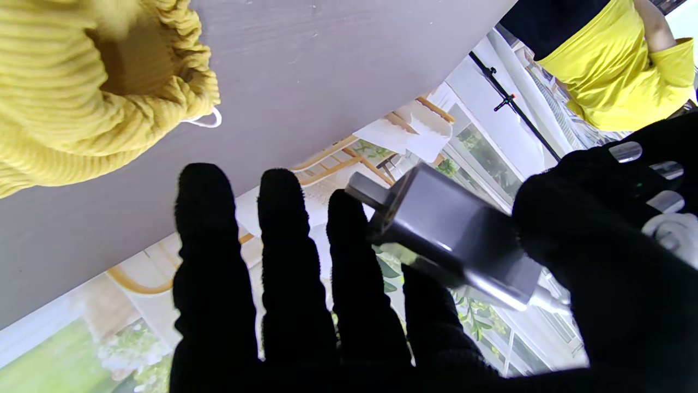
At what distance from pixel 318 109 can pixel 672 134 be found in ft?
1.252

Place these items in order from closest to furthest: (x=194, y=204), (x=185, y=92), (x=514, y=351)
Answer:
(x=194, y=204) < (x=185, y=92) < (x=514, y=351)

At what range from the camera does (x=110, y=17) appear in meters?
0.141

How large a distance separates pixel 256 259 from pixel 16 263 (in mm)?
261

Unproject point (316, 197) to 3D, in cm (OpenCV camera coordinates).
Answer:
(-7.8, 0.7, 59.3)

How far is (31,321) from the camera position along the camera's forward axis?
33.7 centimetres

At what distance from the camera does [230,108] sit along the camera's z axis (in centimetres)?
28.7

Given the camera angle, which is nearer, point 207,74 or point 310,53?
point 207,74

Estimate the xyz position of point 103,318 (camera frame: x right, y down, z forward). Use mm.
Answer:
(-308, 152, 358)

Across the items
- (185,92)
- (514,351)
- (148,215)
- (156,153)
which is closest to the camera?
(185,92)

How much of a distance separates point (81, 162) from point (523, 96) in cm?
162.2

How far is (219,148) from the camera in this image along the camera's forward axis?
0.334 metres

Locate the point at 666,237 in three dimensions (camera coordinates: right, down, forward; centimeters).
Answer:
(12.2, 1.7, 11.4)

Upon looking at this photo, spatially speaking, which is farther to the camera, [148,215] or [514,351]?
[514,351]

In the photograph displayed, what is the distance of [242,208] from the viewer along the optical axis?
513 mm

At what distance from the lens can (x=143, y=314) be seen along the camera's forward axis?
37.4 cm

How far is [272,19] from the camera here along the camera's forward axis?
226mm

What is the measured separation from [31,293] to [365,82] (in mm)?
495

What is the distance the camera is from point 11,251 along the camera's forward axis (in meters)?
0.236

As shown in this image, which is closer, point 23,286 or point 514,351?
point 23,286

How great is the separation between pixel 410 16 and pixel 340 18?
15.3 cm

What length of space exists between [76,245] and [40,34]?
0.986 feet

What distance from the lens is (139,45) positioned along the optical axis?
15.9 cm
